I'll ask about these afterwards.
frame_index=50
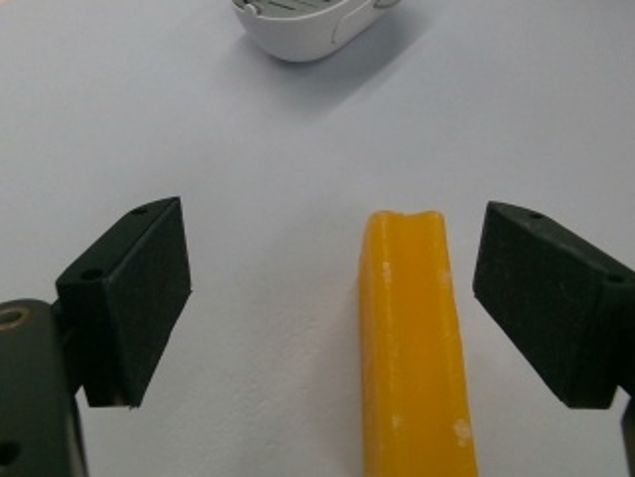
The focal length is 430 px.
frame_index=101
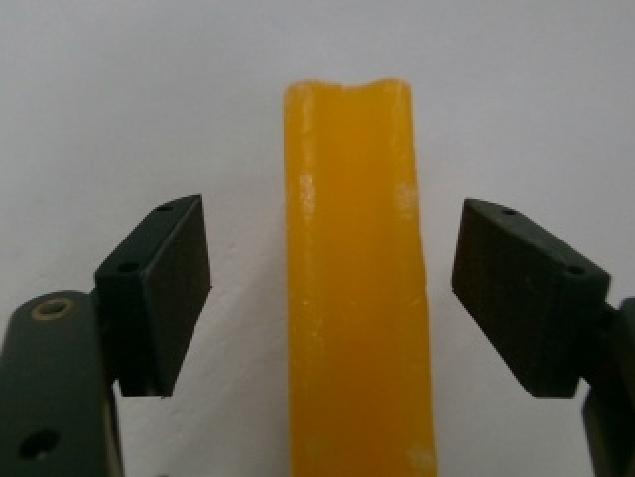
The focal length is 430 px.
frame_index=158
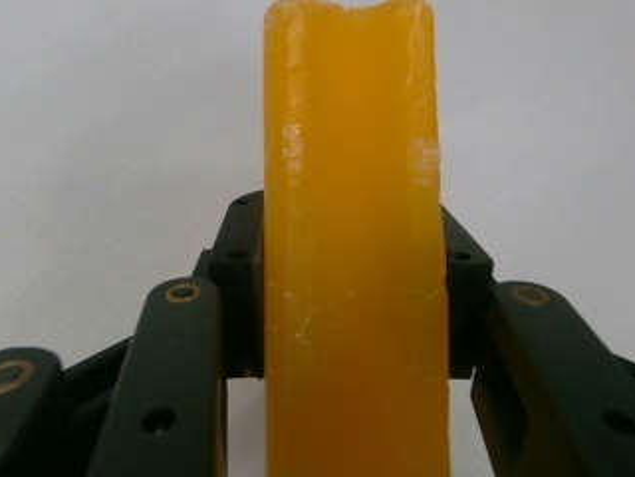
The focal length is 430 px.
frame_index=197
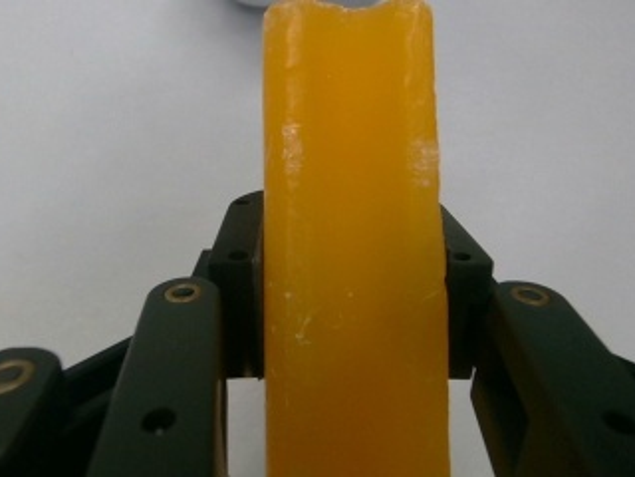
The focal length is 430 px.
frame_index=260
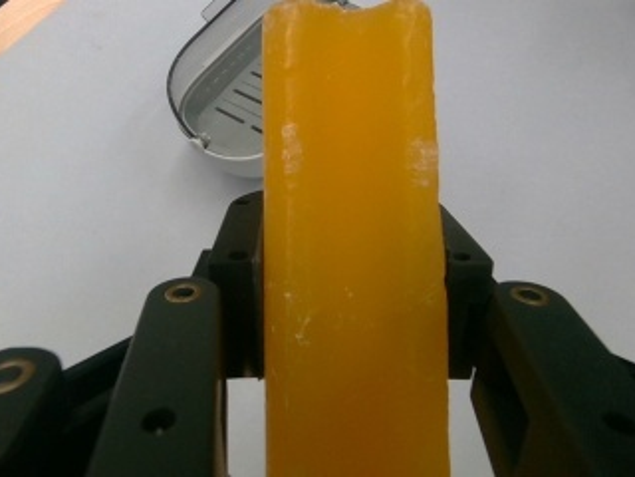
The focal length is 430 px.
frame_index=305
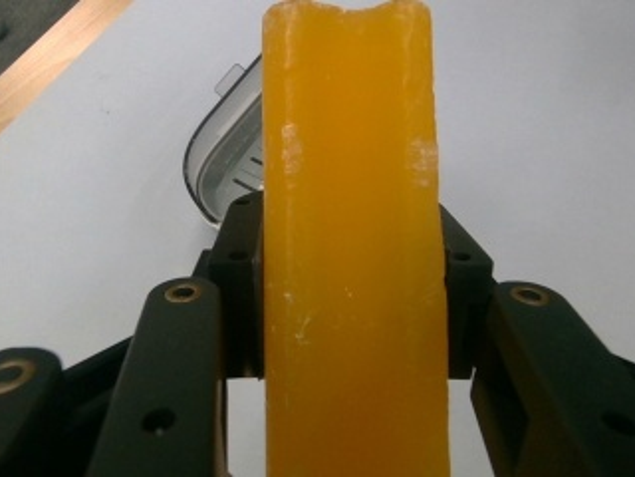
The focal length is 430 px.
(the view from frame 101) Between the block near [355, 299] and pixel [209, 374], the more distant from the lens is pixel [209, 374].
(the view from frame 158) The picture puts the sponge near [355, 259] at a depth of 3.0 inches.
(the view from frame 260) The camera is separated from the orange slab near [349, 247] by 3.1 inches.
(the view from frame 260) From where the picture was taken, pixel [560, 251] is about 10.3 inches away.
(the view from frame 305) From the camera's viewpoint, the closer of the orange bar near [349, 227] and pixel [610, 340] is the orange bar near [349, 227].
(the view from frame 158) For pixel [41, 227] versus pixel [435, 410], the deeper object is pixel [41, 227].
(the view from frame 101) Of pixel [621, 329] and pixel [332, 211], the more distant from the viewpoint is pixel [332, 211].
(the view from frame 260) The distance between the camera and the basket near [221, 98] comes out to 10.1 inches.
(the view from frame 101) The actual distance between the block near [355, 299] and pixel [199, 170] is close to 3.8 inches.
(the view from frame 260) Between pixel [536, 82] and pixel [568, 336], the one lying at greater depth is pixel [536, 82].
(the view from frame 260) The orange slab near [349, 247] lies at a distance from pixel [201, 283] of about 1.1 inches.
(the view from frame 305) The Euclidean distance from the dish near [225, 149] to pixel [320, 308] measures 7.0 inches.
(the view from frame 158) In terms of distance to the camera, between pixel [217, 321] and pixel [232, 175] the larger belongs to pixel [232, 175].
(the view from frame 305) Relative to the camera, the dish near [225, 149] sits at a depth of 9.2 inches.
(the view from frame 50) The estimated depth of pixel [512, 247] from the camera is 3.8 inches.
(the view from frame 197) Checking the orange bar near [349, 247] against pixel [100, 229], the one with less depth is the orange bar near [349, 247].
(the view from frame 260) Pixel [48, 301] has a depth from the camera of 9.9 inches.
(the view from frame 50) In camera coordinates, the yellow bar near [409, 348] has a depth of 5.8 inches.
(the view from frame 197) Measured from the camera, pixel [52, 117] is 8.7 inches away.
